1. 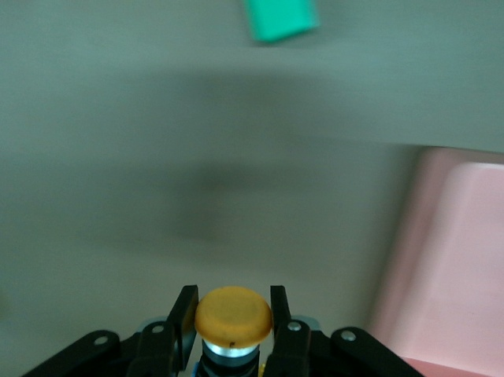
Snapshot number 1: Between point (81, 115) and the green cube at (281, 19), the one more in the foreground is the green cube at (281, 19).
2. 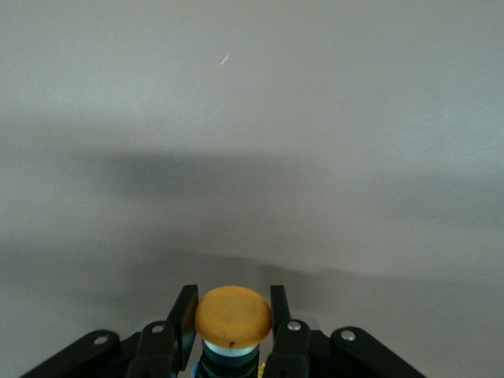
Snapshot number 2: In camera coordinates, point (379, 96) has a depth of 18 centimetres.
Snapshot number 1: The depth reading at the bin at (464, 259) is 36 centimetres.
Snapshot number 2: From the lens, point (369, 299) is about 19 centimetres away.
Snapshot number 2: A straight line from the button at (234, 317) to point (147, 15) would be 19 centimetres long.
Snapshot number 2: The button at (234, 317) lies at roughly 14 centimetres from the camera.
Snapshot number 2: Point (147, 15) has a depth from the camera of 19 centimetres.
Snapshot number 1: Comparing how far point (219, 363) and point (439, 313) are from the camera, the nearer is point (219, 363).
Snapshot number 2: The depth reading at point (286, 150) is 19 centimetres.
